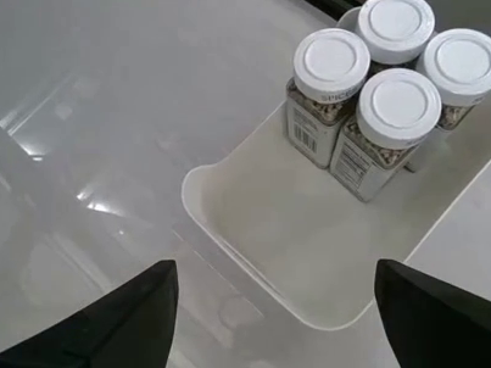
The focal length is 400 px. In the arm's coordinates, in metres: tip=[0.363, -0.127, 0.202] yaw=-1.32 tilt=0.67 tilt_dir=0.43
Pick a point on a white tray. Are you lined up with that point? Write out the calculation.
White tray: at (307, 238)
Where the gripper would land, going straight down: (294, 310)
Gap right in the image ≈ 0.013 m
Gap up in the image ≈ 0.058 m
Image right, in the arm's axes = (cos(yaw), sin(yaw)) = (cos(-1.32), sin(-1.32)) = (0.248, -0.969)
Image up, in the arm's axes = (-sin(yaw), cos(yaw)) = (0.969, 0.248)
Move = gap right * image right + gap up * image up = 0.013 * (0.248, -0.969) + 0.058 * (0.969, 0.248) = (0.059, 0.002) m
Goal = tip + move = (0.363, -0.127) + (0.059, 0.002) = (0.422, -0.125) m
Distance to move = sqrt(0.059^2 + 0.002^2) = 0.059 m
Lined up (within 0.02 m)? 0.059 >= 0.02, so no
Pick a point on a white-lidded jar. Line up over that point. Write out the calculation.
White-lidded jar: at (395, 120)
Where the gripper would land, going straight down: (294, 310)
Gap right in the image ≈ 0.061 m
Gap up in the image ≈ 0.099 m
Image right, in the arm's axes = (cos(yaw), sin(yaw)) = (cos(-1.32), sin(-1.32)) = (0.248, -0.969)
Image up, in the arm's axes = (-sin(yaw), cos(yaw)) = (0.969, 0.248)
Move = gap right * image right + gap up * image up = 0.061 * (0.248, -0.969) + 0.099 * (0.969, 0.248) = (0.111, -0.035) m
Goal = tip + move = (0.363, -0.127) + (0.111, -0.035) = (0.474, -0.162) m
Distance to move = sqrt(0.111^2 + (-0.035)^2) = 0.116 m
Already lined up (within 0.02 m)? 0.116 >= 0.02, so no
